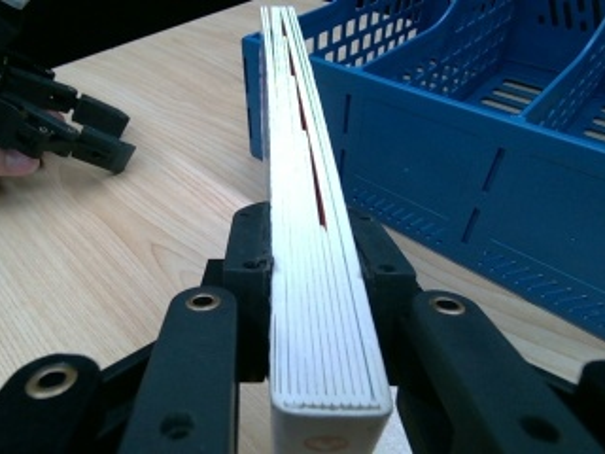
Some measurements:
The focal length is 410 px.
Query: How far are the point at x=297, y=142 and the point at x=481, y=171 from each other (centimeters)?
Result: 11.1 centimetres
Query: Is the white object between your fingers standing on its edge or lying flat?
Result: It is standing upright on its edge.
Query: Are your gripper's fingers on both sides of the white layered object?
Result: Yes, on both sides.
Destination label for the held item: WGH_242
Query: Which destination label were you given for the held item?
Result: WGH_242
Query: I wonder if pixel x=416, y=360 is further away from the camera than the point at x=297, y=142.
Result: no
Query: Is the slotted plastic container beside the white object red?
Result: No, the container is blue.
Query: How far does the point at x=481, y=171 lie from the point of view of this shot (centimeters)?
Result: 20.2 centimetres
